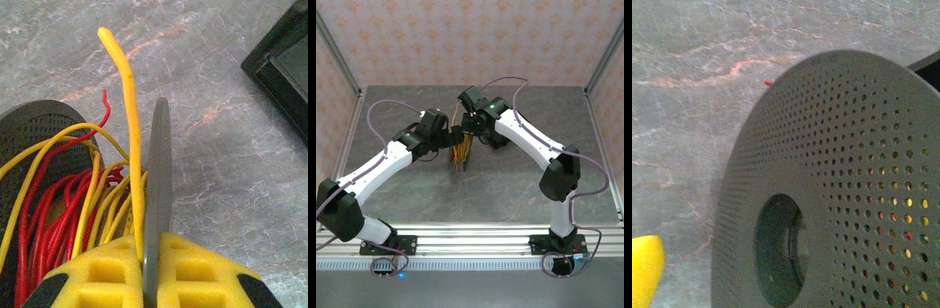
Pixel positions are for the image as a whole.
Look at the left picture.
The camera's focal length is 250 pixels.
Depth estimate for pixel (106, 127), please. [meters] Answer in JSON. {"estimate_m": 0.295}
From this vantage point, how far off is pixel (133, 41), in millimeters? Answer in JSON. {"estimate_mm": 281}
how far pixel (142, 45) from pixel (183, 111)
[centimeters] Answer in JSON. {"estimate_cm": 8.9}
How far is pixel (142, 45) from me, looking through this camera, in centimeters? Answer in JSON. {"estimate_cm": 27.8}
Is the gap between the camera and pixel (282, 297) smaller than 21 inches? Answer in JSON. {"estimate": true}
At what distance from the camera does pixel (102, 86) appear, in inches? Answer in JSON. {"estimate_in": 11.6}
